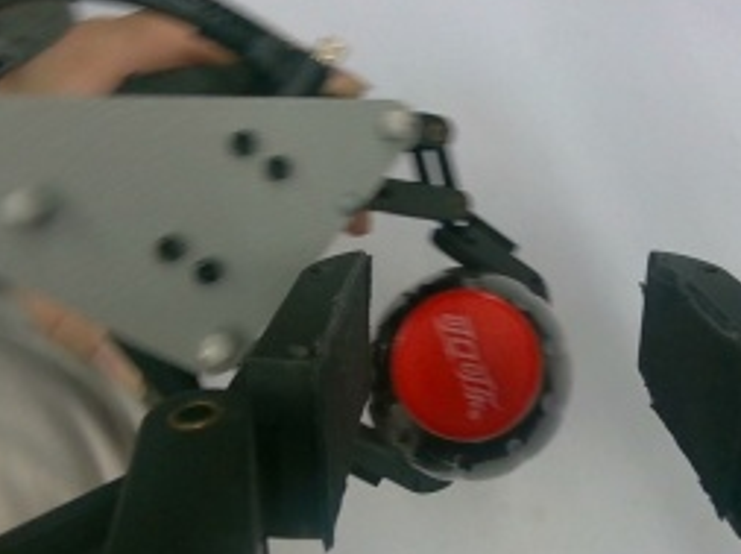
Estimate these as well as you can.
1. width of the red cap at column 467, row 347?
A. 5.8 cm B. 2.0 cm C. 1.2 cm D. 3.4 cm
D. 3.4 cm
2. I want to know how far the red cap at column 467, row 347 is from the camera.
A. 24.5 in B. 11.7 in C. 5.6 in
C. 5.6 in
